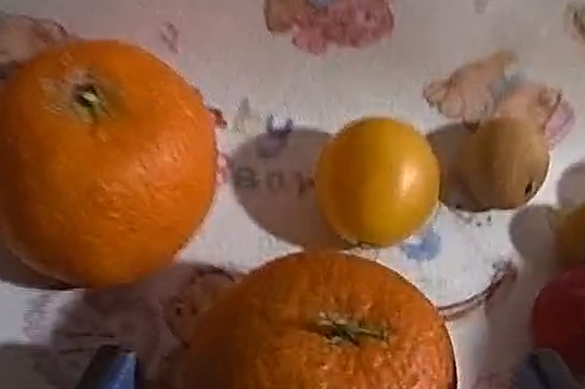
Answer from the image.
**Tell me how wide the small yellow fruit at (x=377, y=172) is. [mm]**
29

**How far away from the viewer does the small yellow fruit at (x=377, y=172) sit? [mm]**
147

